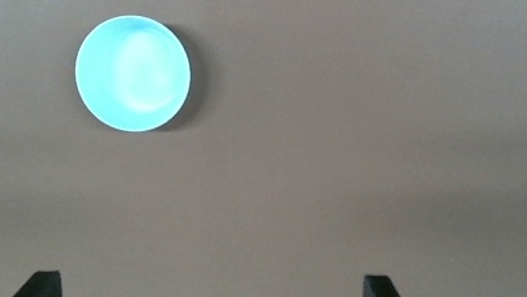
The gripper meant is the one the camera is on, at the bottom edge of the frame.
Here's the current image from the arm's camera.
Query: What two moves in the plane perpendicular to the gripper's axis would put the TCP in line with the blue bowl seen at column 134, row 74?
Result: Left 0.113 metres, then up 0.041 metres
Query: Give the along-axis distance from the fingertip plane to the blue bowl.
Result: Around 0.409 metres
